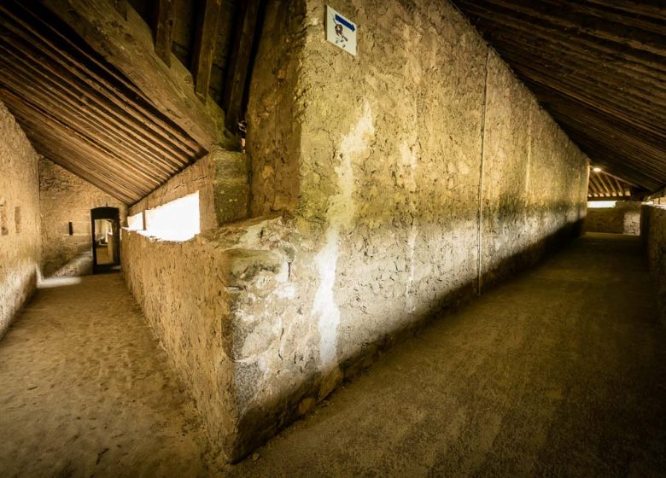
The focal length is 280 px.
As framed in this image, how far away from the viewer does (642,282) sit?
4.35 m

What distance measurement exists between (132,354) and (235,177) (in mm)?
2824

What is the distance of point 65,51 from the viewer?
2426 mm

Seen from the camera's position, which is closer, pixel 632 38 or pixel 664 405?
pixel 664 405

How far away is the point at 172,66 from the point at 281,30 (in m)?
0.88

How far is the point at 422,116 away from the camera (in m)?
2.88

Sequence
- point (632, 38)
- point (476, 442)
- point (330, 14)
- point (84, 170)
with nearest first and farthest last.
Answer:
point (476, 442) < point (330, 14) < point (632, 38) < point (84, 170)

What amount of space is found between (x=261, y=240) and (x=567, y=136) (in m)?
9.24

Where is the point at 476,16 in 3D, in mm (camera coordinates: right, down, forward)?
(1687, -2624, 3354)

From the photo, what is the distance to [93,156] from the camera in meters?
5.54

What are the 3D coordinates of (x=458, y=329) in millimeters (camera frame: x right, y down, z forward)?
(1379, 986, 3111)

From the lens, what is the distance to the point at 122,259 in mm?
8352

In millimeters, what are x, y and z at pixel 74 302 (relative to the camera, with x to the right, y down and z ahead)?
(-5615, 1383, 6180)

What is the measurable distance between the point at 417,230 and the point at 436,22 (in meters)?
2.20

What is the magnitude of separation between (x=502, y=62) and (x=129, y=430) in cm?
622

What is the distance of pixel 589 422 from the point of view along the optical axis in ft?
5.81

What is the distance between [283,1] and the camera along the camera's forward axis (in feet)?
6.76

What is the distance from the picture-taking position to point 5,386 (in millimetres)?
2984

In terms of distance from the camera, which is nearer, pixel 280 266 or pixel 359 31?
pixel 280 266

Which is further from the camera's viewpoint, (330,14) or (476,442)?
(330,14)

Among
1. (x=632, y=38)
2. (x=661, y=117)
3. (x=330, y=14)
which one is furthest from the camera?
(x=661, y=117)

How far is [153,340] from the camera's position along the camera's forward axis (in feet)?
13.1

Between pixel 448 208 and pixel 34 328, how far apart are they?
6678mm
